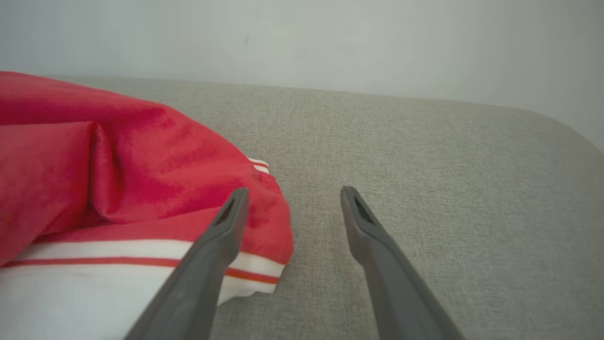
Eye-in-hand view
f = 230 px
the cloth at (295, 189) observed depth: 169mm.
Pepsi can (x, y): Not in frame.
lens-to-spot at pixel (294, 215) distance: 155mm.
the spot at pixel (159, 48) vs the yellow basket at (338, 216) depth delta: Not found.
